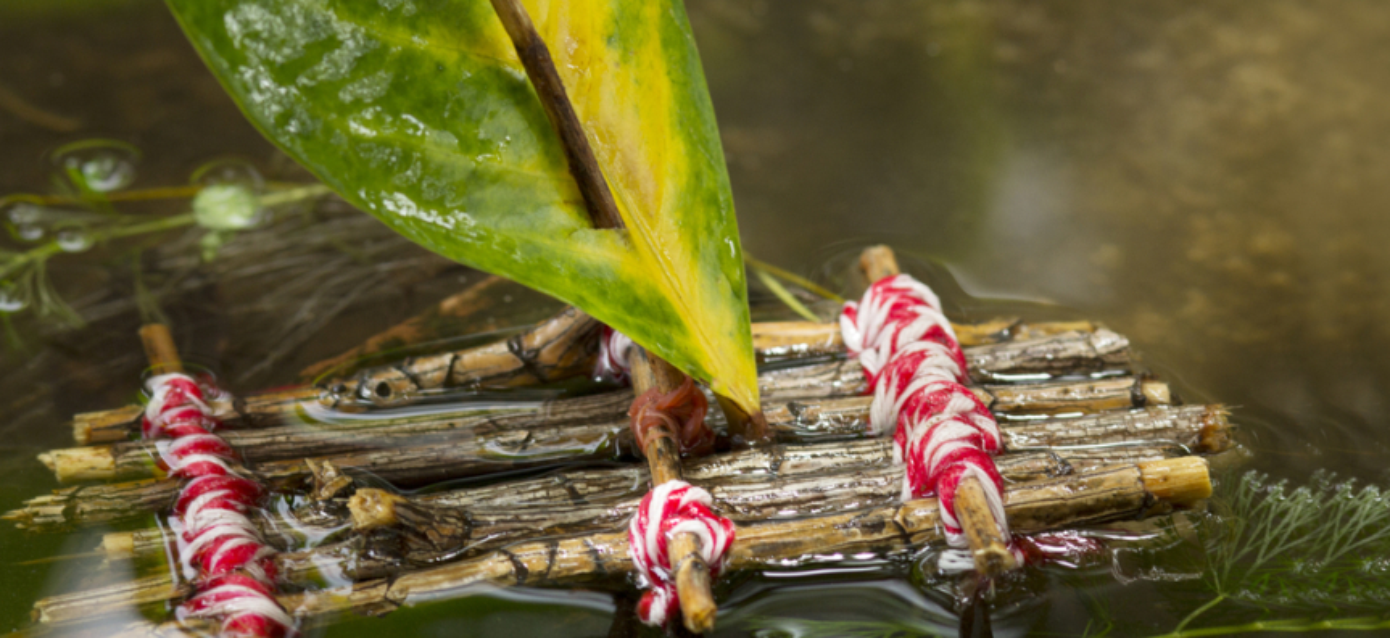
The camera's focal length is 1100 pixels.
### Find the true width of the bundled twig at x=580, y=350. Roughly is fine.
9 mm

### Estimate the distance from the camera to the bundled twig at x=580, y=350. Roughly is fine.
202 mm

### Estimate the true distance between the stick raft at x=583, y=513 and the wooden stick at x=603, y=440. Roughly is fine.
23 mm

